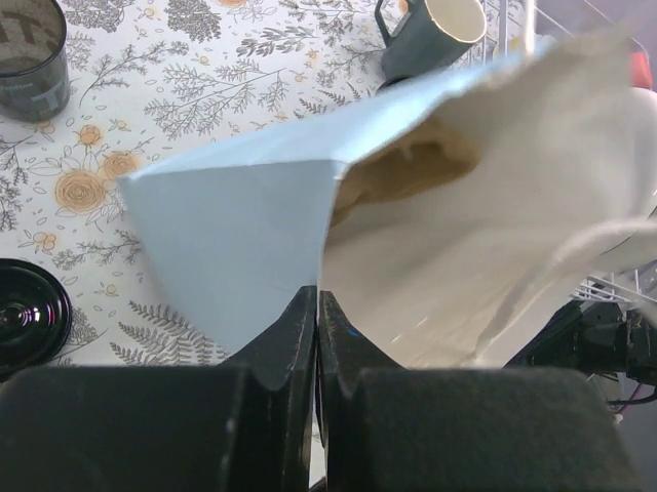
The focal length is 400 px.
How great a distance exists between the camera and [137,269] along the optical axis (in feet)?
1.19

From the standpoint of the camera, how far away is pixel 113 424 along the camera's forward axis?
0.03 meters

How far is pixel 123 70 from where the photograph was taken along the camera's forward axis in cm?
39.7

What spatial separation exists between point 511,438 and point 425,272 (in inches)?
10.01

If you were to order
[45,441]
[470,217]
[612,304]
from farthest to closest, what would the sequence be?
[612,304], [470,217], [45,441]

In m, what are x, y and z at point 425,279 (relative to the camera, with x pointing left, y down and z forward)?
(-0.071, 0.020, 0.272)

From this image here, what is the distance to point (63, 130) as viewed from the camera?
0.36m

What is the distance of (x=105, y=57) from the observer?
0.39 meters

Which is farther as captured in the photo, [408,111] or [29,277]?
[29,277]

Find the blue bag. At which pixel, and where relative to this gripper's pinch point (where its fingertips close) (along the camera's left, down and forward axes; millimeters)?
[236, 226], offset (37, -29, 35)

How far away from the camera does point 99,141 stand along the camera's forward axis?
37.3 centimetres

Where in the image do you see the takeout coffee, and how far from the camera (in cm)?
[28,313], 30.4 cm

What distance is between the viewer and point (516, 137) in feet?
0.88

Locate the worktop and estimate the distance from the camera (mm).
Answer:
(206, 91), 425 mm

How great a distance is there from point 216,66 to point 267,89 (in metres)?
0.06

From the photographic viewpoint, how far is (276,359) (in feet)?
0.27

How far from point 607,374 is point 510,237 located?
0.36 m

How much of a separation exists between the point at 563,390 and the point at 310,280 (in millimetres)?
115

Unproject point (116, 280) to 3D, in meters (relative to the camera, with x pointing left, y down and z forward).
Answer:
(0.180, 0.027, 0.353)

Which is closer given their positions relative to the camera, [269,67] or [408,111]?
[408,111]
